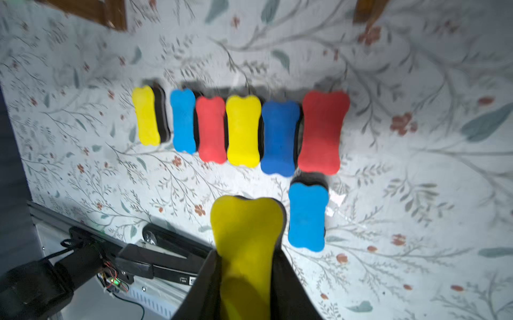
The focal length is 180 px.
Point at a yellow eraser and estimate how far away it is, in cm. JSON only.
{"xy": [243, 108], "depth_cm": 18.5}
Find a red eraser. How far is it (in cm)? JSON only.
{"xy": [325, 107], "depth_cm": 15.7}
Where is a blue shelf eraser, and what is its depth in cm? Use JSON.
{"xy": [182, 98], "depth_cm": 21.1}
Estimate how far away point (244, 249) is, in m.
0.08
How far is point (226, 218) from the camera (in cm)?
8.9
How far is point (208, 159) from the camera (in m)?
0.21
